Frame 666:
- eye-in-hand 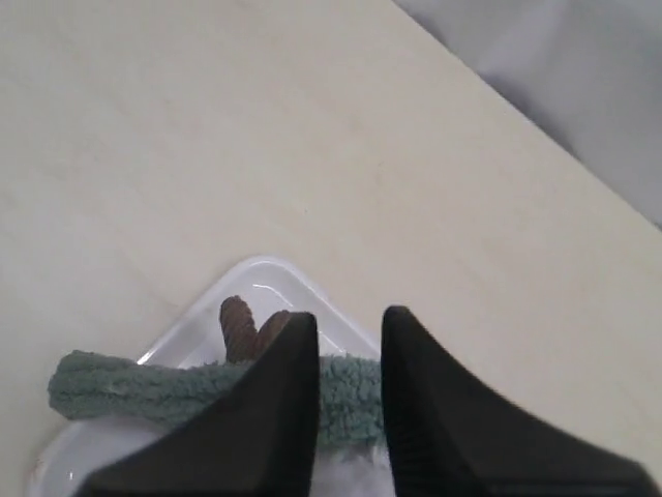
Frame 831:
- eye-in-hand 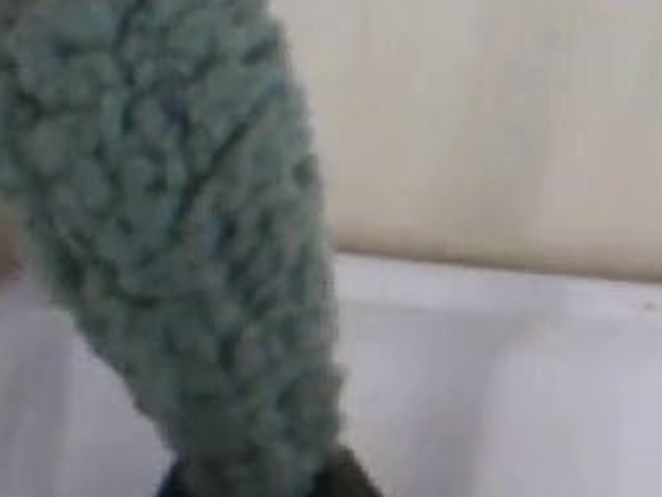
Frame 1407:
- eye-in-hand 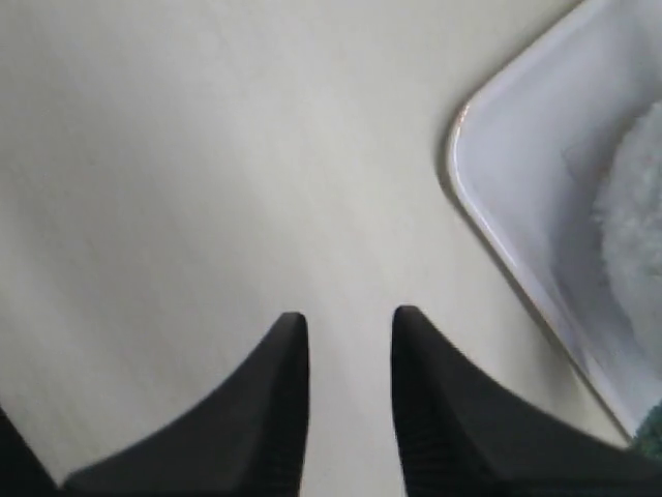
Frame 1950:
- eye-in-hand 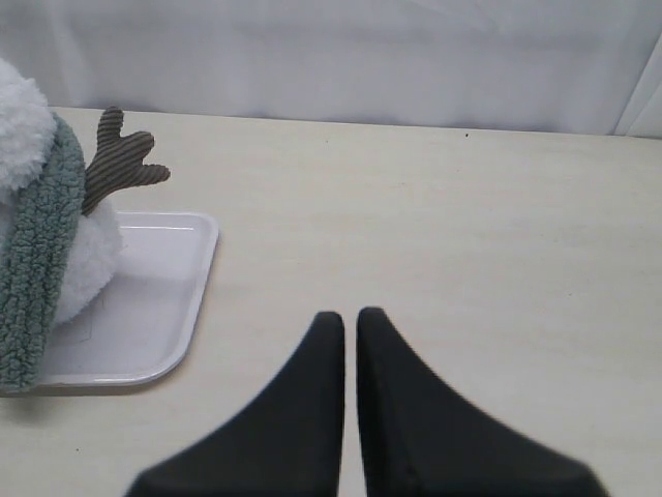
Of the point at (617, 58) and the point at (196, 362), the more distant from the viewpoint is the point at (617, 58).
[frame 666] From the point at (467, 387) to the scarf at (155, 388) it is 6.3 in.
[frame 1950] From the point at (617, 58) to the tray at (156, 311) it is 24.3 in.
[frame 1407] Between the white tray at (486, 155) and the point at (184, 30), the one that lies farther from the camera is the white tray at (486, 155).
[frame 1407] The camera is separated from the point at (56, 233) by 7.4 in.
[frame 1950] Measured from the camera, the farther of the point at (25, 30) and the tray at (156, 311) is the point at (25, 30).
